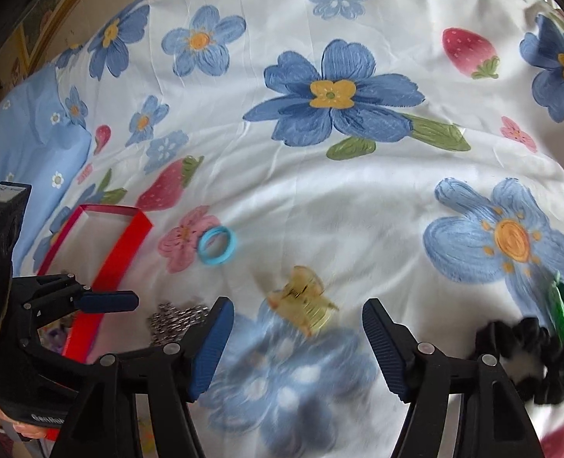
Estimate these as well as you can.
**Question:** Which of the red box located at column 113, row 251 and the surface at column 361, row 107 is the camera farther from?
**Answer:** The surface at column 361, row 107.

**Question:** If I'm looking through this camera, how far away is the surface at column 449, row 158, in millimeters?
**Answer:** Approx. 202 millimeters.

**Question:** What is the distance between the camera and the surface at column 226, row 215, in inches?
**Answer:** Approx. 8.8 inches.

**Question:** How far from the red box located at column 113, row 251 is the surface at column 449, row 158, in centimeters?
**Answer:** Approx. 35.4 centimeters.

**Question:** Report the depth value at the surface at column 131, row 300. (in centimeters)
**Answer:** Approx. 17.0 centimeters.

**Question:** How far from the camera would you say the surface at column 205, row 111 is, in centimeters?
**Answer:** Approx. 41.6 centimeters.

